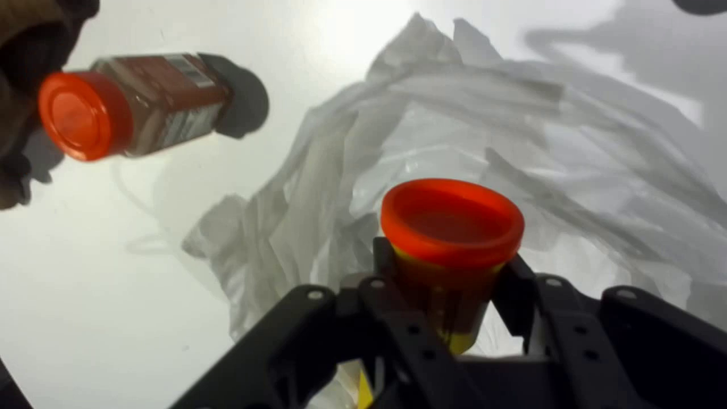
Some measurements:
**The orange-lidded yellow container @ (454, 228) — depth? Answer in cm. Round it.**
roughly 16 cm

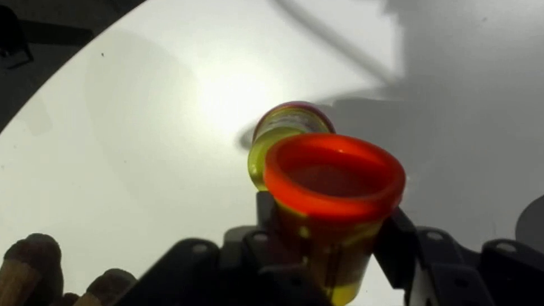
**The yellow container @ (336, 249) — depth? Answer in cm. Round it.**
roughly 15 cm

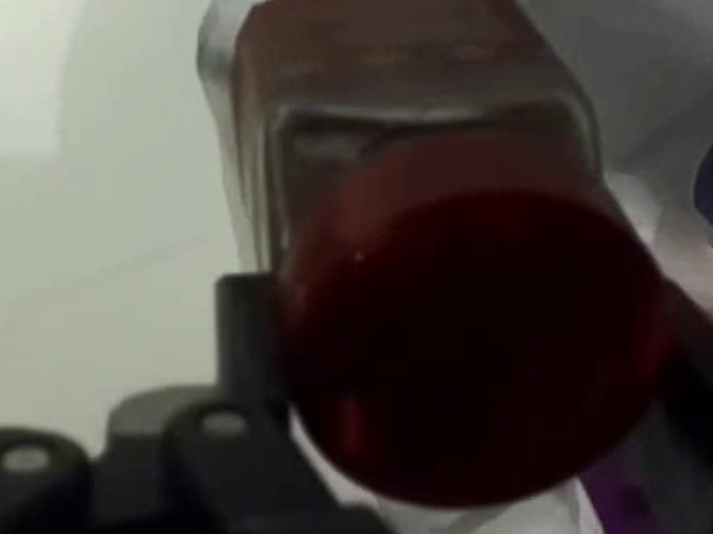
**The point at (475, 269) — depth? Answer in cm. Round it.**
roughly 15 cm

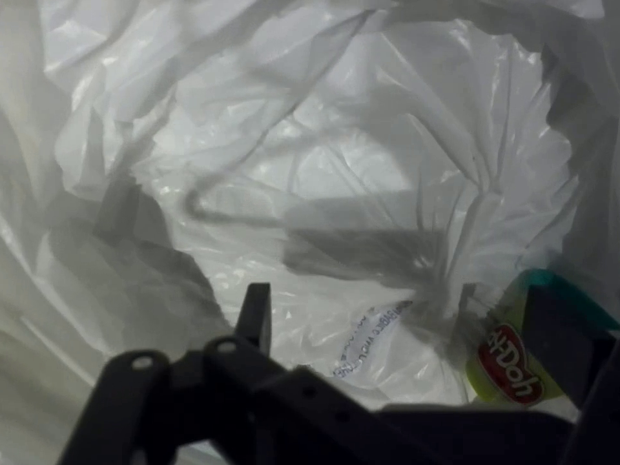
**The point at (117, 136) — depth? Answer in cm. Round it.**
roughly 18 cm

